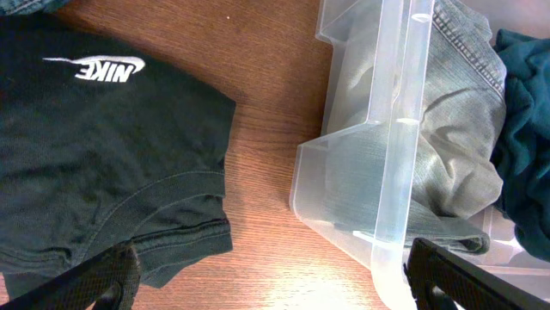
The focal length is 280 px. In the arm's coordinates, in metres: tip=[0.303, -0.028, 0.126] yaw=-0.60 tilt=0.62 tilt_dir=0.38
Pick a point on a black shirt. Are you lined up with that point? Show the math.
Black shirt: pixel (94, 164)
Where the gripper would land if it went straight down: (215, 207)
Gap right in the picture ≈ -0.076 m
Gap up in the picture ≈ 0.030 m
Picture right, in the arm's axes = (cos(yaw), sin(yaw)) = (cos(-0.60), sin(-0.60)) = (0.825, -0.565)
Picture up, in the arm's axes = (-sin(yaw), cos(yaw)) = (0.565, 0.825)
Move = gap right × picture right + gap up × picture up = -0.076 × (0.825, -0.565) + 0.030 × (0.565, 0.825) = (-0.046, 0.068) m
New position = tip + move = (0.303, -0.028) + (-0.046, 0.068) = (0.257, 0.040) m
Length of the move = √((-0.046)² + 0.068²) = 0.082 m
Lined up (within 0.02 m)? 0.082 ≥ 0.02, so no
